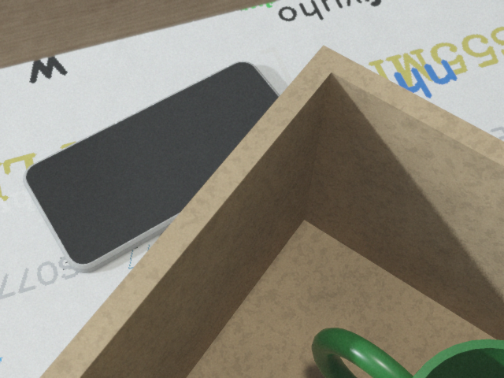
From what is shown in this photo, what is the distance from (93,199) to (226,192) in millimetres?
143

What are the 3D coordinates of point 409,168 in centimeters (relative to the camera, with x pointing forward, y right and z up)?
(25.1, 5.9, 0.8)

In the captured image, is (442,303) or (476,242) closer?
(476,242)

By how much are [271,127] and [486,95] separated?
0.204 m

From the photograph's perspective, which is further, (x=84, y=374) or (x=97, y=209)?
(x=97, y=209)

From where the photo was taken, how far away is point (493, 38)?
40.3 centimetres

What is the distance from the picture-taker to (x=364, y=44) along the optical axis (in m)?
0.399

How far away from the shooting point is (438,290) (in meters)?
0.310

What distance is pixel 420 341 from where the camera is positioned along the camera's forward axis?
31.0cm

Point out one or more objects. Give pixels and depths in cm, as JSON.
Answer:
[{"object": "phone", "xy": [145, 166], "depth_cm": 34.7}]

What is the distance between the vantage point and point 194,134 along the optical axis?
35.7 cm

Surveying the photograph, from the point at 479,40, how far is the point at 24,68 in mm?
268

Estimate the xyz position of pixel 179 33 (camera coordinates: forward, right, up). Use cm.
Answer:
(40.1, -4.3, 9.3)

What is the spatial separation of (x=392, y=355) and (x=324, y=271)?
5.0cm

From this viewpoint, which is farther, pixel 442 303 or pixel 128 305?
pixel 442 303

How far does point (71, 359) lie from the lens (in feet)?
0.612

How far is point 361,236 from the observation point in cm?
31.5

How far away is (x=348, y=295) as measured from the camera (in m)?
0.320
